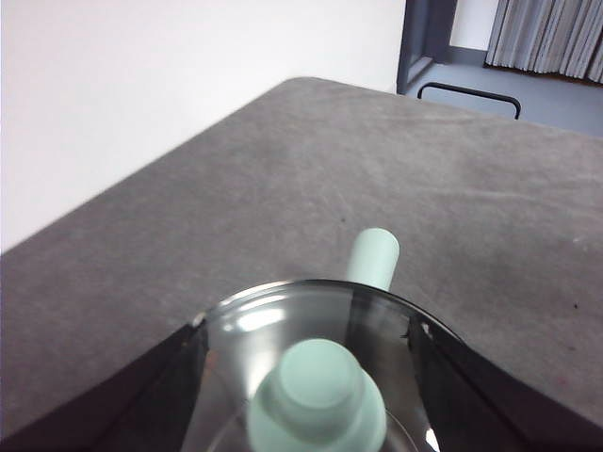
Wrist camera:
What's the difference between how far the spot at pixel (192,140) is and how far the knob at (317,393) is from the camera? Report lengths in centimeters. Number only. 49.8
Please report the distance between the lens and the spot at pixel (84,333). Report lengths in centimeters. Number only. 37.6
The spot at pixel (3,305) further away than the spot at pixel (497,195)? no
